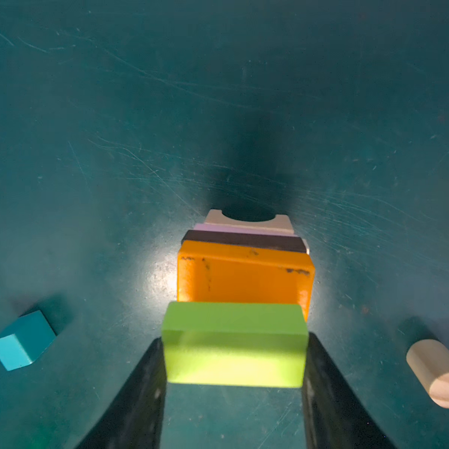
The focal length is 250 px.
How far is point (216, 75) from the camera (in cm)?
16.6
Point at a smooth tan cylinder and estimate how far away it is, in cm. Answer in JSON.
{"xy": [448, 382], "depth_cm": 17.5}
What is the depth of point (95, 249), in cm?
21.3
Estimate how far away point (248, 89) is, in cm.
16.6
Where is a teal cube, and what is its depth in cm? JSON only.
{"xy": [18, 345], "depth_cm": 21.2}
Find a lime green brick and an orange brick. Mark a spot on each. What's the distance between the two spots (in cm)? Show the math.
Lime green brick: at (228, 343), depth ≈ 8.9 cm
Orange brick: at (223, 273), depth ≈ 10.7 cm
Gap across the image ≈ 1.9 cm
Depth gap = 10.7 - 8.9 = 1.8 cm
Distance = √(gap across the image² + depth gap²) = √(1.9² + 1.8²) = 2.6 cm
